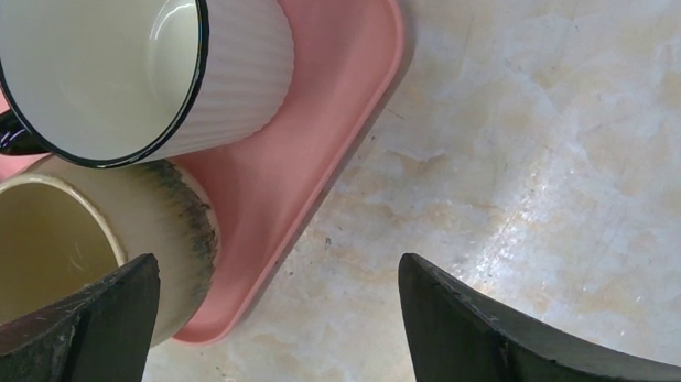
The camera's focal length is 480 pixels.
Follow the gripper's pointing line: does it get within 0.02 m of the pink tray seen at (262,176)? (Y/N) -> N
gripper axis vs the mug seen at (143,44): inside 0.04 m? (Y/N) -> N
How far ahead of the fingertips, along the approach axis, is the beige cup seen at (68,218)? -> 0.060 m
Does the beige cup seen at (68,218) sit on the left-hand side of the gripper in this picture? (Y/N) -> Y
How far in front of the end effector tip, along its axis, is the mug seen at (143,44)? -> 0.152 m
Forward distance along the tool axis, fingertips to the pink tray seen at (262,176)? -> 0.092 m
